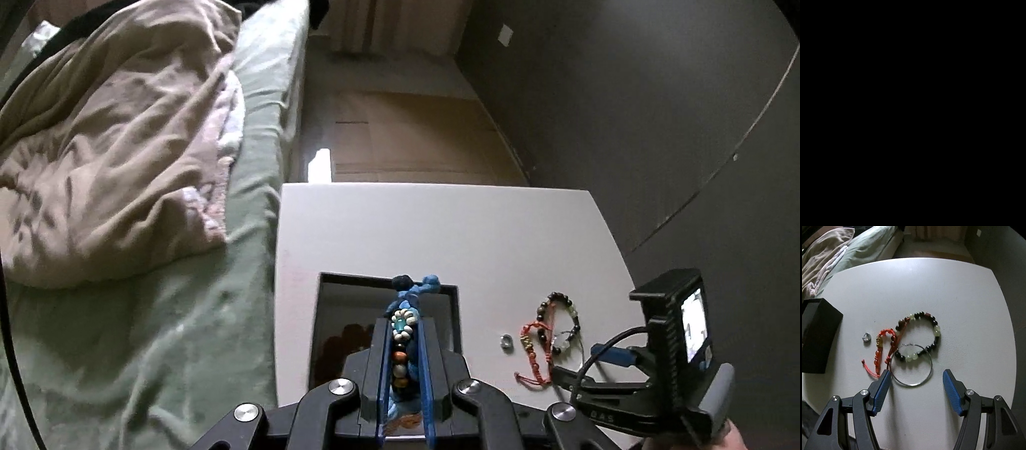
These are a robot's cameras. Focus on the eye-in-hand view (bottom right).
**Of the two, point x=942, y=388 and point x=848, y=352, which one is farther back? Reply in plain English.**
Of point x=942, y=388 and point x=848, y=352, the one farther from the camera is point x=848, y=352.

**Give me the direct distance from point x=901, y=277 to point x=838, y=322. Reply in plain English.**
The direct distance between point x=901, y=277 and point x=838, y=322 works out to 14.1 centimeters.

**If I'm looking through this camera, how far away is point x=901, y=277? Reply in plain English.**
The estimated depth of point x=901, y=277 from the camera is 17.3 centimeters.

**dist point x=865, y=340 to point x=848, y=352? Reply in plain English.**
Point x=865, y=340 and point x=848, y=352 are 3.5 centimeters apart.

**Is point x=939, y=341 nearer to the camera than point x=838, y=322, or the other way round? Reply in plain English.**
Depth-wise, of point x=838, y=322 and point x=939, y=341, the nearer is point x=939, y=341.

